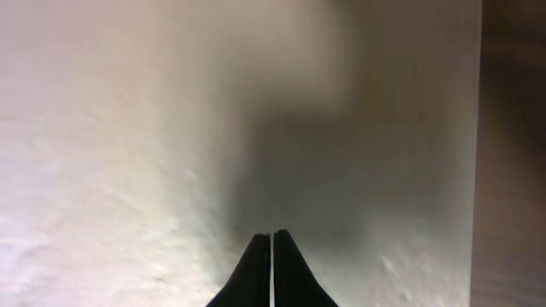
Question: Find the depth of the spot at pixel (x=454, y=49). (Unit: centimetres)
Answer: The depth is 12.8 centimetres.

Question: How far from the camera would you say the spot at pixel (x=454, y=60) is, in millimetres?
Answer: Roughly 128 millimetres.

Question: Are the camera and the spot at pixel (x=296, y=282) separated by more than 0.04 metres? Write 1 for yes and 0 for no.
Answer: 1

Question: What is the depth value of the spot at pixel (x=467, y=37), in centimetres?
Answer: The spot at pixel (x=467, y=37) sits about 12.8 centimetres away.

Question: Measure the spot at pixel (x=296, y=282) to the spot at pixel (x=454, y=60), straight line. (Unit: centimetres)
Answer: 12.7 centimetres or so.

